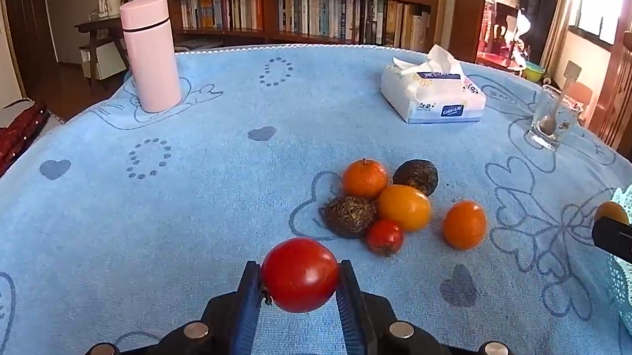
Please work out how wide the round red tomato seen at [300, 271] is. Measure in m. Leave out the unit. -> 0.027
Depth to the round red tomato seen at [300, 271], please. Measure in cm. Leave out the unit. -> 10.7
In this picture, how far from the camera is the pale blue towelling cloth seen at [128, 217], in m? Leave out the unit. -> 0.242
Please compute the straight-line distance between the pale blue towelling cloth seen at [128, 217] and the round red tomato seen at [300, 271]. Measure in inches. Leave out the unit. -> 7.8
